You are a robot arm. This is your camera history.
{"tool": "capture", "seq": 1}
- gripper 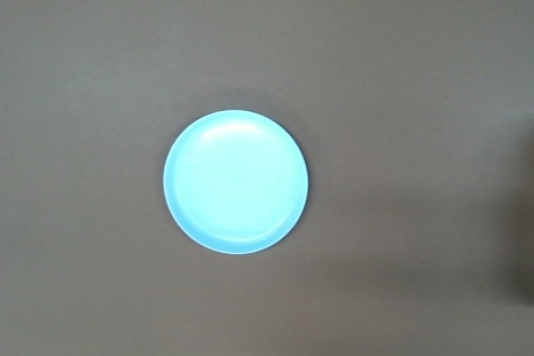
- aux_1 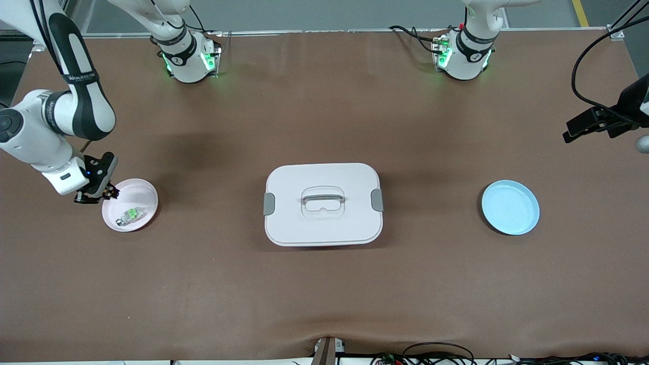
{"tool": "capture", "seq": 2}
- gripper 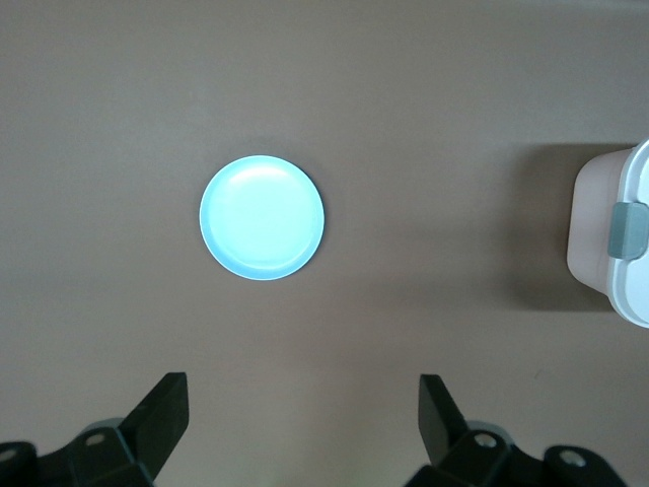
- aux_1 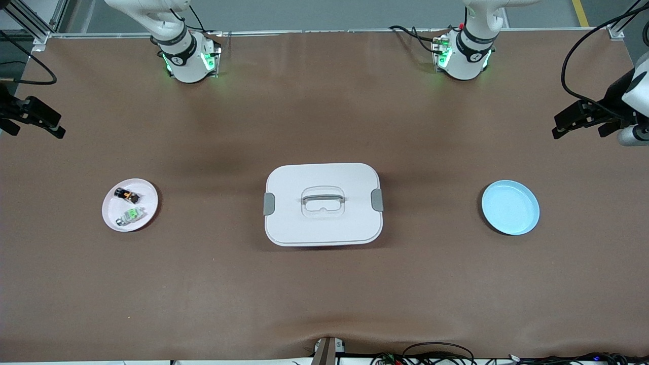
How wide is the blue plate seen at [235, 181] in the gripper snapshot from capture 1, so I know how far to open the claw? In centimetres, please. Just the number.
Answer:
18.9
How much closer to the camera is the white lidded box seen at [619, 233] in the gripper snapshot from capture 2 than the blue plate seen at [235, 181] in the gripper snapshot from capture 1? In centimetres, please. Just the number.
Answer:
13.8
